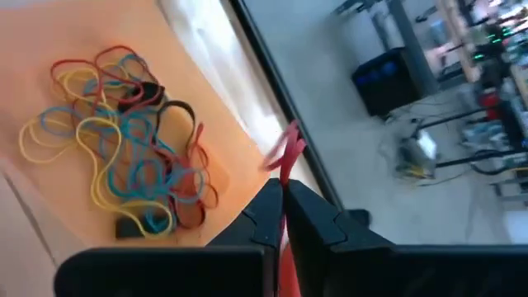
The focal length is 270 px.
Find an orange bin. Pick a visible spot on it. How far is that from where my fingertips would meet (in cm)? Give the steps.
Where the fingertips would meet: pixel (289, 193), depth ~ 10.9 cm
Orange bin: pixel (54, 31), depth ~ 27.1 cm
Forward = object depth - fingertip depth = 27.1 - 10.9 = 16.2 cm
Right of the fingertips ~ -22.4 cm
Down from the fingertips ~ -13.7 cm
Straight-line distance = sqrt(forward**2 + right**2 + down**2) = sqrt(16.2**2 + (-22.4)**2 + (-13.7)**2) = 30.9 cm
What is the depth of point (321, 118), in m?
2.099
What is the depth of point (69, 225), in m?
0.238
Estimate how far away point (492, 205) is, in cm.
446.7
